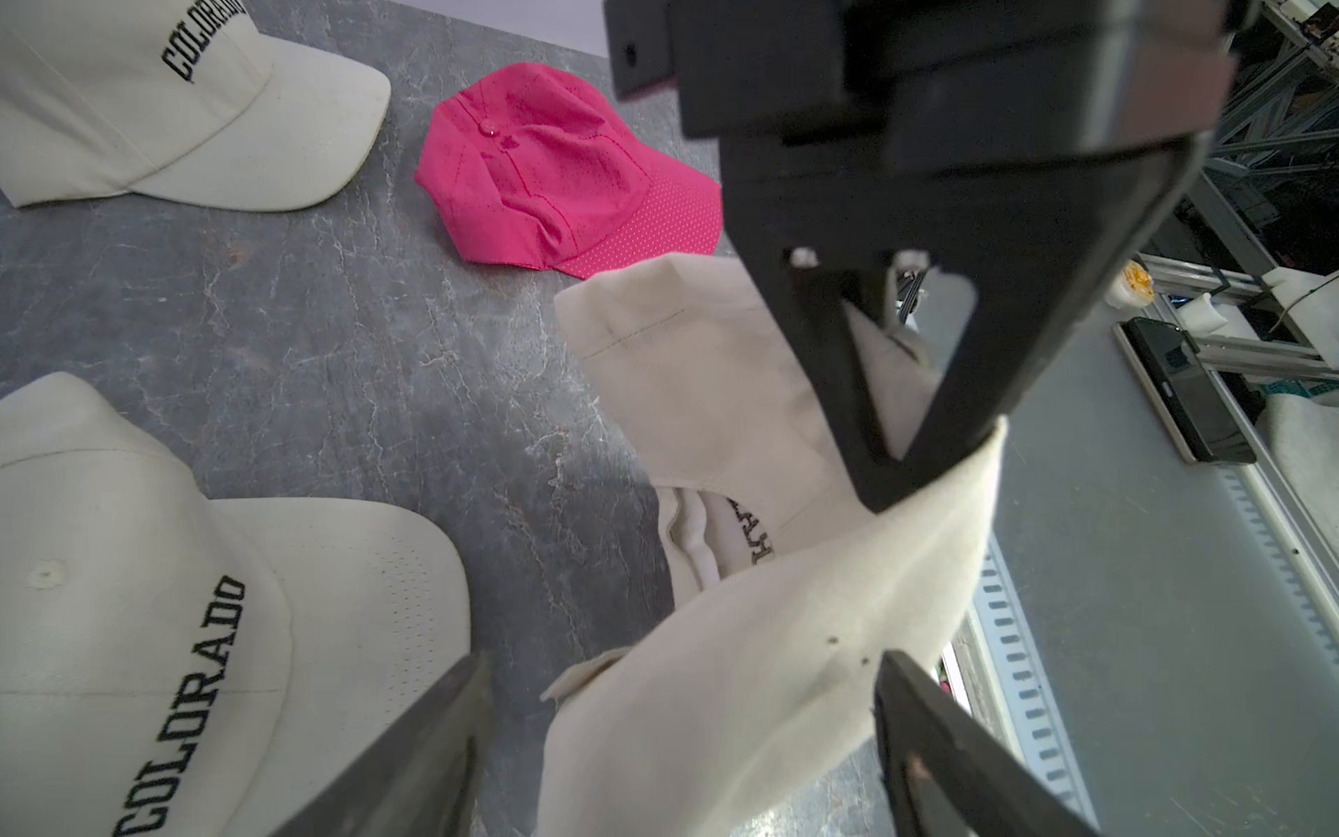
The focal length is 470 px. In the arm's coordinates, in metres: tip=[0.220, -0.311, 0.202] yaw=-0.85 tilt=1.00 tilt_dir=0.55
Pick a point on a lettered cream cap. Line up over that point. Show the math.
Lettered cream cap: at (145, 579)
Where the gripper would land: (589, 688)
Error right in the picture ≈ -0.164 m
Error up in the picture ≈ 0.031 m
Picture right, in the arm's axes = (cos(yaw), sin(yaw)) = (cos(-0.85), sin(-0.85)) = (0.660, -0.751)
Picture up, in the arm's axes = (-sin(yaw), cos(yaw)) = (0.751, 0.660)
Move = error right × picture right + error up × picture up = -0.164 × (0.660, -0.751) + 0.031 × (0.751, 0.660) = (-0.085, 0.144) m
New position = tip + move = (0.220, -0.311) + (-0.085, 0.144) = (0.135, -0.167) m
Length of the move = √((-0.085)² + 0.144²) = 0.167 m
Already lined up (within 0.02 m)? 0.167 ≥ 0.02, so no
